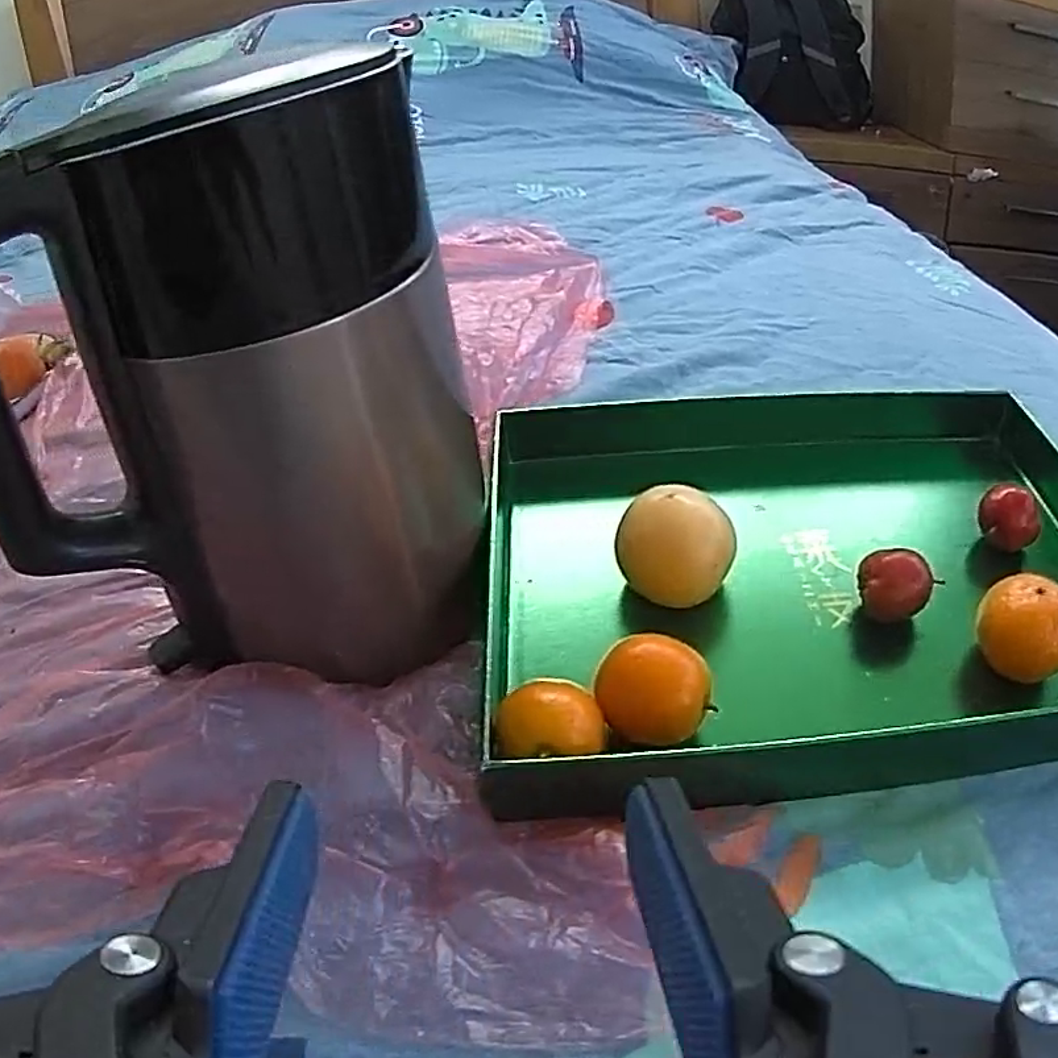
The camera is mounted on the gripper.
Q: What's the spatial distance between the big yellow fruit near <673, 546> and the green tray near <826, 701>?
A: roughly 8.7 centimetres
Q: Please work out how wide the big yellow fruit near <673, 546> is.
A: I'd estimate 4.9 centimetres.
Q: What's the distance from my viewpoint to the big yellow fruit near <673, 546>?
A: 31.6 centimetres.
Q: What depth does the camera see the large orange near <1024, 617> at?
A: 26.2 centimetres, roughly.
